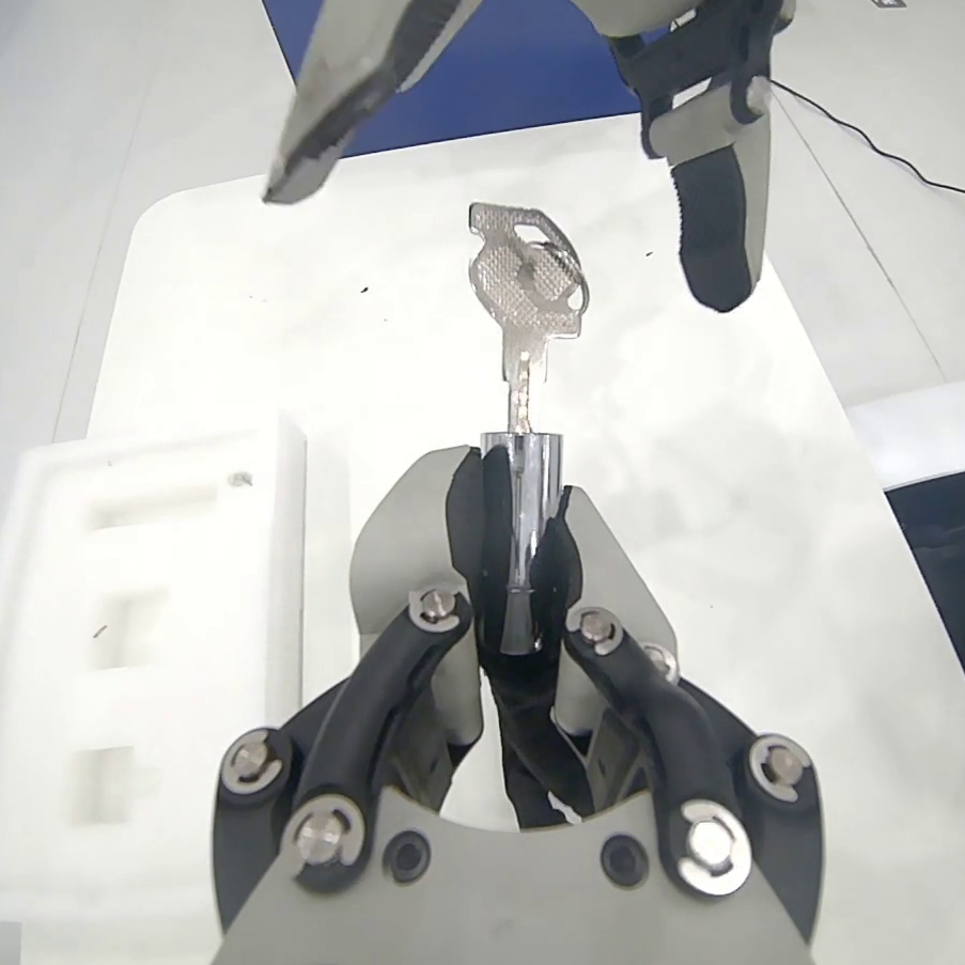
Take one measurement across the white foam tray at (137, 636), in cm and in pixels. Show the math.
Real span ≈ 28.9 cm
Edges: (104, 918), (165, 439)
Span in pixels = √((165 - 104)² + (918 - 439)²) = 483 px
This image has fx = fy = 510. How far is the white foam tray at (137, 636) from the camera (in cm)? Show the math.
Depth = focal length · real span / span in pixels = 510 · 28.9 / 483 = 30.5 cm
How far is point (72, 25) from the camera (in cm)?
190.3
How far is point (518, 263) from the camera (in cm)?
11.6
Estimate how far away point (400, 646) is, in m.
0.078
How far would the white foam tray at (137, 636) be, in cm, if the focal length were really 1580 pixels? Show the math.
Depth = focal length · real span / span in pixels = 1580 · 28.9 / 483 = 94.5 cm
